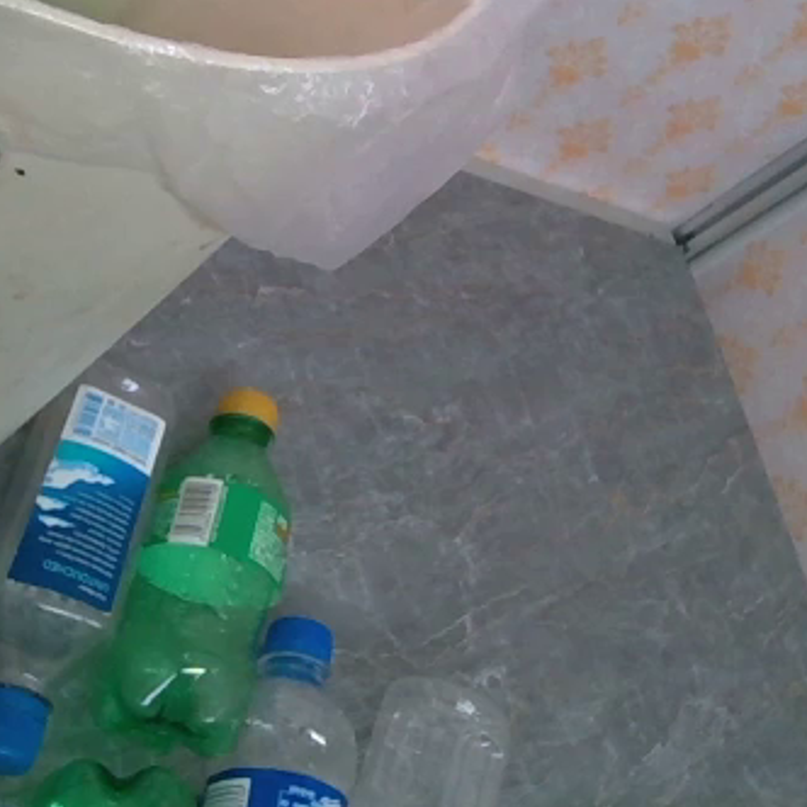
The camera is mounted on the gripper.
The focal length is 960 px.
Side to side, the width of the green bottle located at (173, 684) is about 2.3 in.
The object referred to as the green bottle located at (173, 684) is roughly 6.3 in long.
